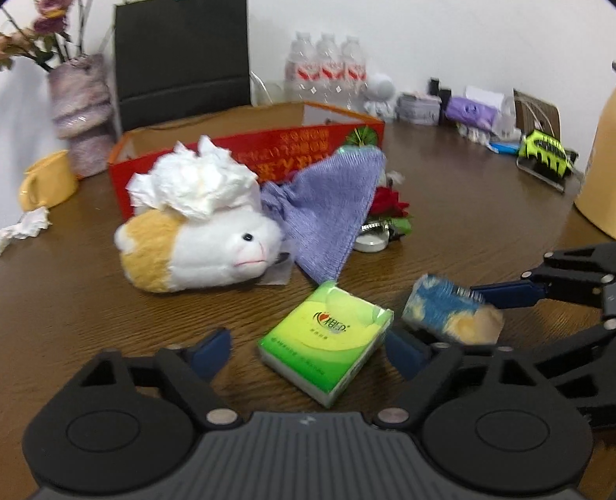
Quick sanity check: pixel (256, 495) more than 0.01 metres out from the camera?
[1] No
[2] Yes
[2] Yes
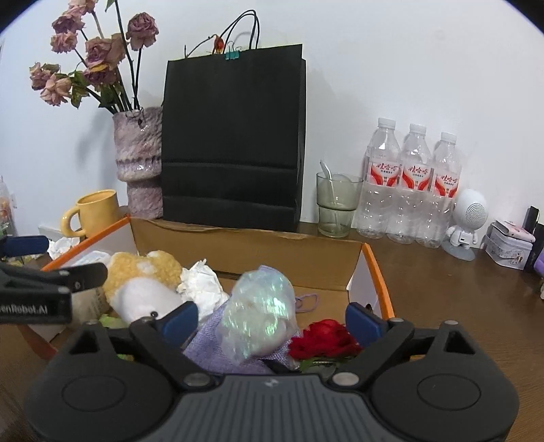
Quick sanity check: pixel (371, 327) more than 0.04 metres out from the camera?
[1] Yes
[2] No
[1] Yes
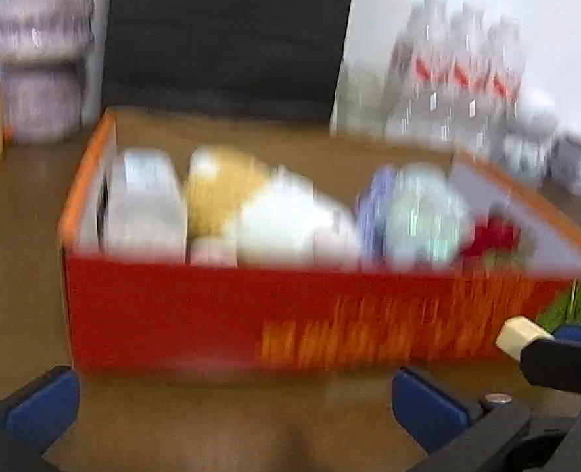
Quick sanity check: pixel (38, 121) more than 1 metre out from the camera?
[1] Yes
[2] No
[2] No
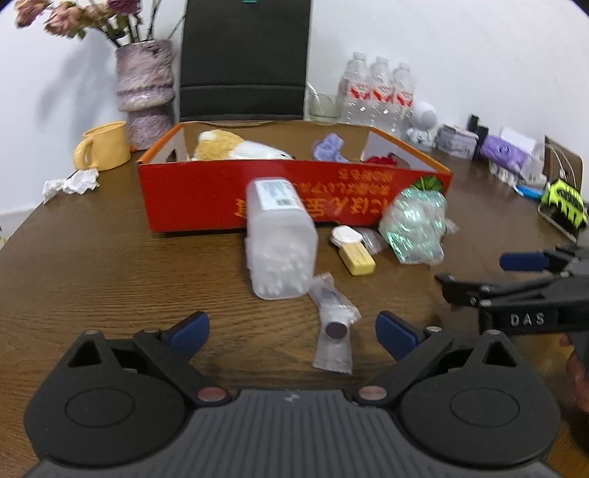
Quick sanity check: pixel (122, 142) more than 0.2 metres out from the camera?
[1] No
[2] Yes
[2] Yes
